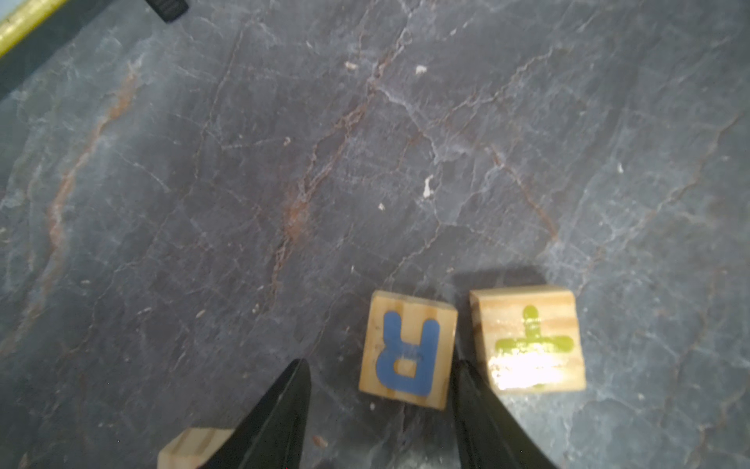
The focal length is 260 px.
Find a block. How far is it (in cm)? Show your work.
Location: (407, 357)
Edges: (365, 342), (452, 357)
Span in the image = sqrt((452 - 365)**2 + (357 - 342)**2) = 88 px
Actual span ~ 2.9 cm
Distance from the camera = focal length * actual span / span in the image = 260 * 2.9 / 88 = 8.6 cm
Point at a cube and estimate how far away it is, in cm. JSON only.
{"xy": [196, 443], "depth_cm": 9.6}
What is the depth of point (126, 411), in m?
0.109
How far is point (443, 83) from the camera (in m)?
0.109
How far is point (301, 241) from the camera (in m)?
0.109
